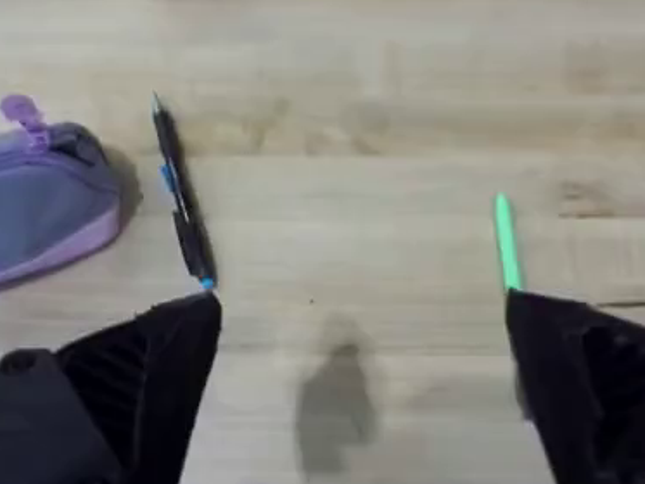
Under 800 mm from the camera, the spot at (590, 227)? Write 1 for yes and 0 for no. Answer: 1
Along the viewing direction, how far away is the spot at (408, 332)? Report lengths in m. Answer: approx. 0.397 m
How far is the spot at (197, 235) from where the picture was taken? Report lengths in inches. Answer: approx. 16.6 in
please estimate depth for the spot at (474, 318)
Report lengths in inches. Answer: approx. 15.6 in
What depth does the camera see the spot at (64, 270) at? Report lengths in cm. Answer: approx. 42.9 cm
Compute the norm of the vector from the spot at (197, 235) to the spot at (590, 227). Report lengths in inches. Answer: approx. 10.1 in
